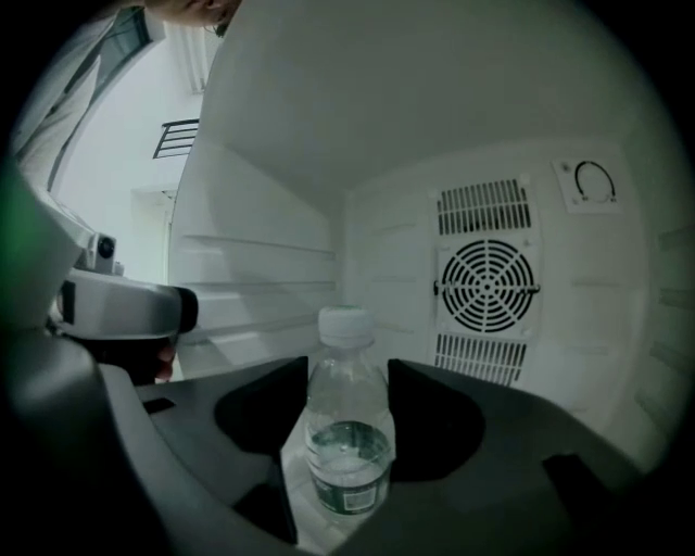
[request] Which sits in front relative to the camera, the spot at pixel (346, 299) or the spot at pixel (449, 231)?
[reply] The spot at pixel (449, 231)
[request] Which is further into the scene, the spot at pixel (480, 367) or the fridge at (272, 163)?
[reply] The fridge at (272, 163)
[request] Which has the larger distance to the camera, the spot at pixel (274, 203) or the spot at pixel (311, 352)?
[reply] The spot at pixel (311, 352)
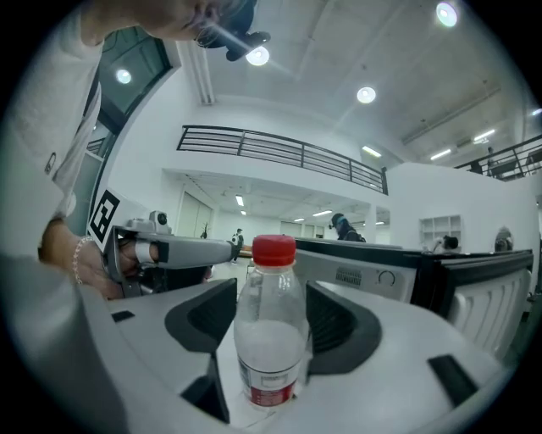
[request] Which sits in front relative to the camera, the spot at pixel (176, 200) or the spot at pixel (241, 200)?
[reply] The spot at pixel (176, 200)
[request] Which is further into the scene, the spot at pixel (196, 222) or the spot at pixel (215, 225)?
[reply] The spot at pixel (215, 225)
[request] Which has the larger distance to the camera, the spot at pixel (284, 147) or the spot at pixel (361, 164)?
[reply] The spot at pixel (361, 164)
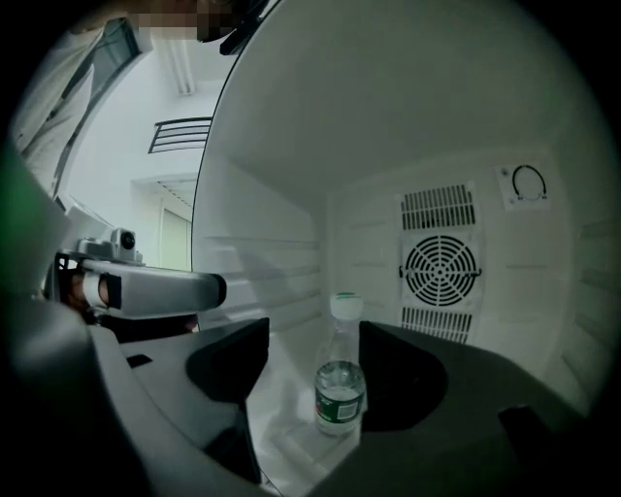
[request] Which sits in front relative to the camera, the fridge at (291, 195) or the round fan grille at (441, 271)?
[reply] The round fan grille
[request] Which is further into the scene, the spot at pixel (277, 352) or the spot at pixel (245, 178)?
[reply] The spot at pixel (277, 352)
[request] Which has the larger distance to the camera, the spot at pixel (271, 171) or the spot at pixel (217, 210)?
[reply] The spot at pixel (271, 171)
